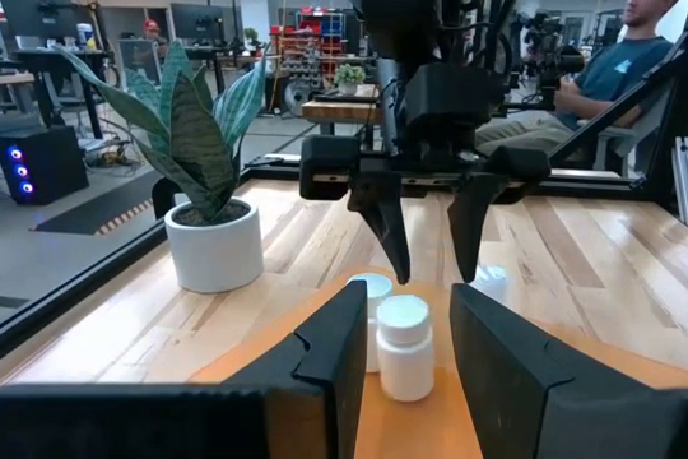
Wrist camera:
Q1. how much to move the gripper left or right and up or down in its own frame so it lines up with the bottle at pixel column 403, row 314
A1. It's 8 mm right and 95 mm down.

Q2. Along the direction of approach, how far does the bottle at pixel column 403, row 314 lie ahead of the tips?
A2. It's 152 mm.

